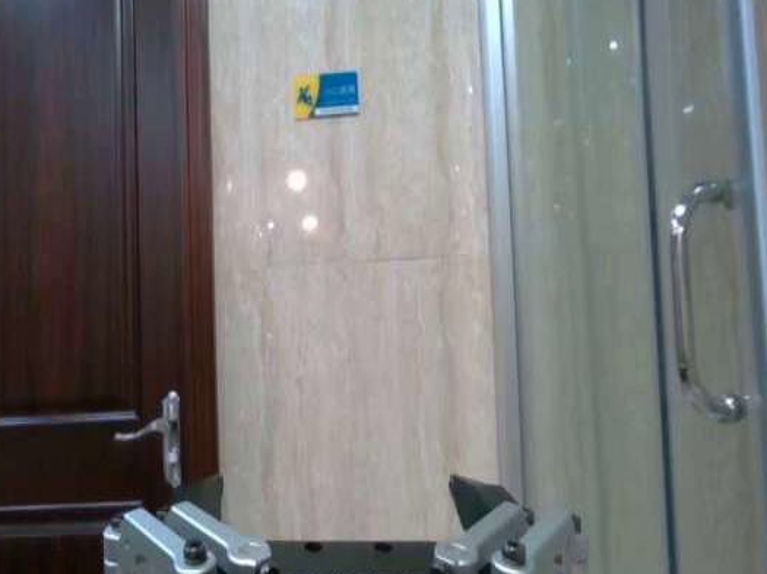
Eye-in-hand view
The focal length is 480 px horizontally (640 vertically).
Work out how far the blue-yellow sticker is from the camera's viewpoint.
88.3 centimeters
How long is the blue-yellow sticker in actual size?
11.9 centimeters
